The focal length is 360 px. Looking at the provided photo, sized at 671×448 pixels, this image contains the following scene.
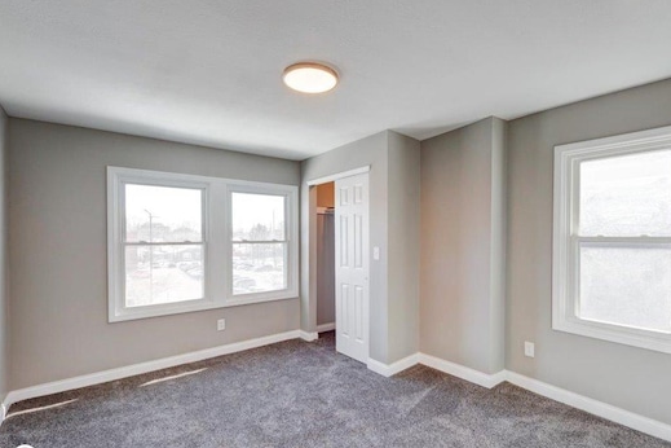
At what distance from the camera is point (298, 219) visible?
16.1 feet

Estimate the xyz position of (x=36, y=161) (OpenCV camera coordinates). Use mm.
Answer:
(-2562, -539, 3353)

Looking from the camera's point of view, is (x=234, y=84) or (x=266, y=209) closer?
(x=234, y=84)

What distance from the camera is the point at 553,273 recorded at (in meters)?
2.82

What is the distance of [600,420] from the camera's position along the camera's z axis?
2.48m

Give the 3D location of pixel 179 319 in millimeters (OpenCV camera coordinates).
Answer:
(-1649, 1016, 3997)

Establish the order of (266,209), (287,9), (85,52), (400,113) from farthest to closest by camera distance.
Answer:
1. (266,209)
2. (400,113)
3. (85,52)
4. (287,9)

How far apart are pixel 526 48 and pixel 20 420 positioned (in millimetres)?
4238

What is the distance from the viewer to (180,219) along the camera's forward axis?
4.10 meters

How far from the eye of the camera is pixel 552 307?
2842 mm

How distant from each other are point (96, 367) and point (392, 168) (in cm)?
336

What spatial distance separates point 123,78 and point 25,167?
1.57 metres

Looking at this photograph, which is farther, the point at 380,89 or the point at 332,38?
the point at 380,89

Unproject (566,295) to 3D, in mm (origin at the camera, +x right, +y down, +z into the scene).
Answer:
(1851, 573, 2770)

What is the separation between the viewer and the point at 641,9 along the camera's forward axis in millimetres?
1599

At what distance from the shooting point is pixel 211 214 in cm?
424

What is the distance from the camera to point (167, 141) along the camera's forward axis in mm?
4004

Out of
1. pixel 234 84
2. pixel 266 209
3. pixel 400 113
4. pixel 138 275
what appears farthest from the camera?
pixel 266 209

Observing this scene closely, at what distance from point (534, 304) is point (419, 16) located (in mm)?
2470

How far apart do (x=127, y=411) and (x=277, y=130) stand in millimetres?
2652

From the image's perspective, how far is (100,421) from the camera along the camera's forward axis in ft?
9.11

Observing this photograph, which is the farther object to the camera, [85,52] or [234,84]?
[234,84]

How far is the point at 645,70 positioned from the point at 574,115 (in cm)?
59
